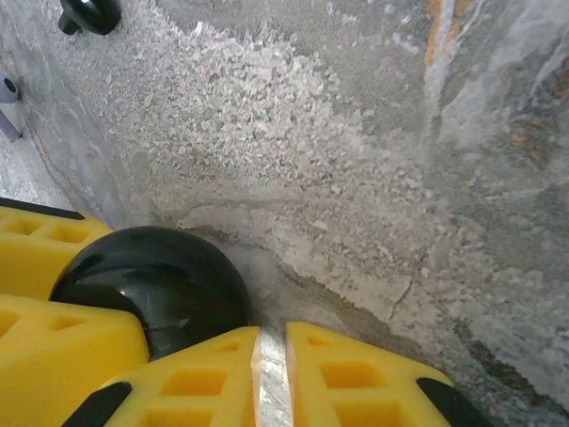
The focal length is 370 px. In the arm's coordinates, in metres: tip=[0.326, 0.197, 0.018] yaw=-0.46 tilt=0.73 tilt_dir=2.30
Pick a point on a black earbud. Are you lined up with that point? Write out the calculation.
Black earbud: at (91, 8)
Spot straight below the gripper: (283, 333)
Error right in the picture ≈ -0.059 m
Error up in the picture ≈ 0.089 m
Picture right, in the arm's axes = (cos(yaw), sin(yaw)) = (cos(-0.46), sin(-0.46)) = (0.896, -0.444)
Picture up, in the arm's axes = (-sin(yaw), cos(yaw)) = (0.444, 0.896)
Move = error right · picture right + error up · picture up = -0.059 · (0.896, -0.444) + 0.089 · (0.444, 0.896) = (-0.013, 0.106) m
New position = tip + move = (0.326, 0.197) + (-0.013, 0.106) = (0.313, 0.303) m
Length of the move = √((-0.013)² + 0.106²) = 0.107 m
Lined up (within 0.02 m)? 0.107 ≥ 0.02, so no
